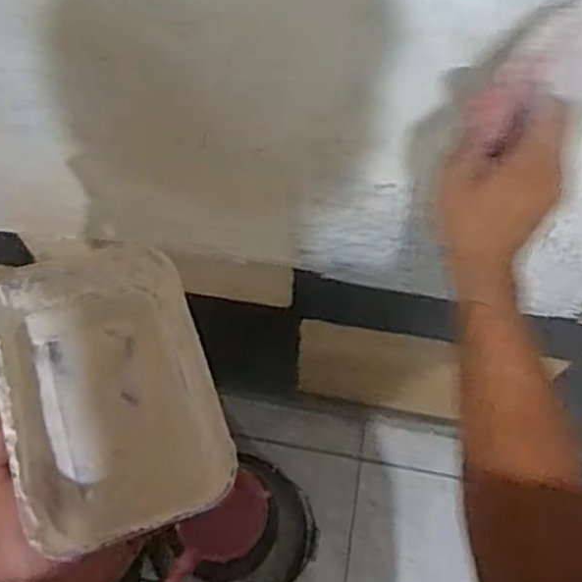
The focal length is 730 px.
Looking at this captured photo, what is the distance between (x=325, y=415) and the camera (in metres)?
1.447

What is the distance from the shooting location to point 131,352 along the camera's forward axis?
1.558 feet

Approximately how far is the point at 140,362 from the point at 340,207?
0.353m

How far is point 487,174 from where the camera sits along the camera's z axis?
1.606ft

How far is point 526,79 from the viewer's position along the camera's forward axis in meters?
0.464

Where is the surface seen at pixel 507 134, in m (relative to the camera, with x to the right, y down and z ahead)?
(0.141, -0.102, 0.477)

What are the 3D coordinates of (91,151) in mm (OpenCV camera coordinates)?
(-207, -145, 736)

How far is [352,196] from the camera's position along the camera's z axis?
738 millimetres

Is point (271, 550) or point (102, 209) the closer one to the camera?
point (102, 209)

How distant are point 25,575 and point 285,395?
1056mm

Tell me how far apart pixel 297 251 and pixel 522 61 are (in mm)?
451

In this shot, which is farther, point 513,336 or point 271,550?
point 271,550

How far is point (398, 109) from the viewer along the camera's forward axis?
60.4 centimetres

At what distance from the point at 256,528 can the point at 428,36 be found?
864 millimetres

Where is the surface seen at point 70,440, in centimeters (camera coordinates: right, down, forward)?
(-13.5, 9.0, 44.4)

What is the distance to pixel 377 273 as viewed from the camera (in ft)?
2.852

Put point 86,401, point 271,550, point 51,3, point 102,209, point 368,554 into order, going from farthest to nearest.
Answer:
1. point 368,554
2. point 271,550
3. point 102,209
4. point 51,3
5. point 86,401

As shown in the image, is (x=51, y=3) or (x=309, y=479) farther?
(x=309, y=479)

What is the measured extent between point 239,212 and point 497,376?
412mm

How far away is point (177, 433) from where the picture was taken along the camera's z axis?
448mm

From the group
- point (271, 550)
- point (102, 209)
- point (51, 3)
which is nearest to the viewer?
point (51, 3)

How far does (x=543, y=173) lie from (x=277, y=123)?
9.95 inches

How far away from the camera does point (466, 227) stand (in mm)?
501
